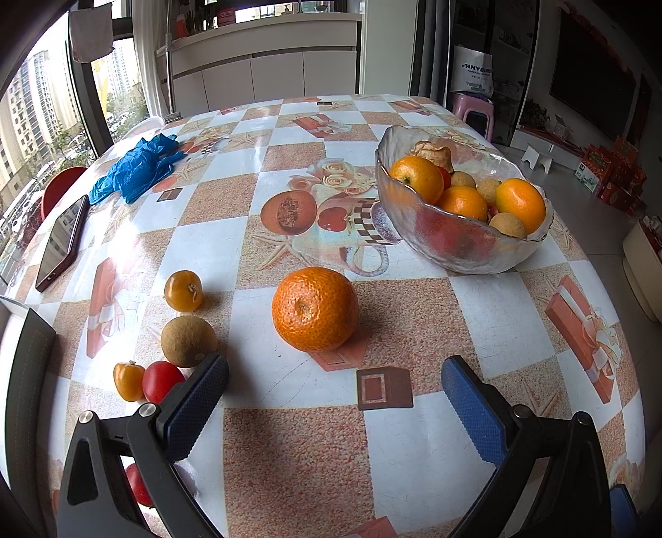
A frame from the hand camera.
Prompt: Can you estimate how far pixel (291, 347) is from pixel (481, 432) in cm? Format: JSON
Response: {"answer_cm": 9.1}

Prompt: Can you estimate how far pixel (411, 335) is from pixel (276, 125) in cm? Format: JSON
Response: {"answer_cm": 32.3}

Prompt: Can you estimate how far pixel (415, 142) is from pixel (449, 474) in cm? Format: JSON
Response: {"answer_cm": 21.1}

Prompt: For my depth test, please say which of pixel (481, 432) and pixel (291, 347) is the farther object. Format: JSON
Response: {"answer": "pixel (291, 347)"}

